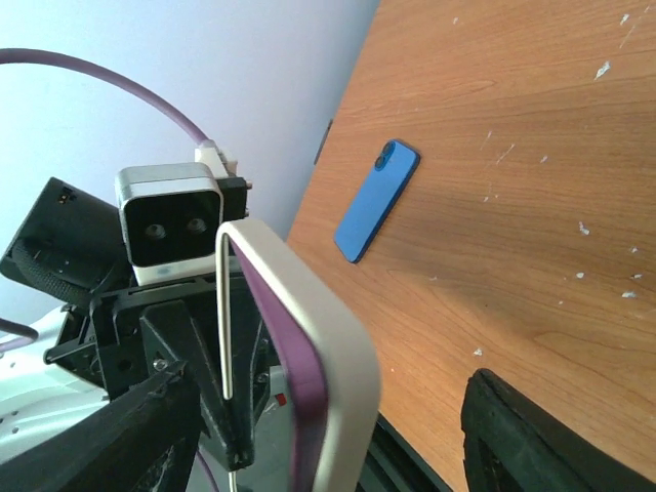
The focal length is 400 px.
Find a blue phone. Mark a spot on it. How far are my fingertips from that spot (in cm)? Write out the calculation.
Where the fingertips would meet: pixel (333, 380), depth ≈ 9.6 cm
Blue phone: pixel (395, 166), depth ≈ 45.6 cm
Forward = object depth − fingertip depth = 45.6 − 9.6 = 36.0 cm
Right of the fingertips ≈ 7.5 cm
Down from the fingertips ≈ -12.1 cm
Distance = √(forward² + right² + down²) = √(36.0² + 7.5² + (-12.1)²) = 38.7 cm
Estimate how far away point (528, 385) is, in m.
0.263
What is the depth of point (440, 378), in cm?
32.4
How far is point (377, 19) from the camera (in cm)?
63.2
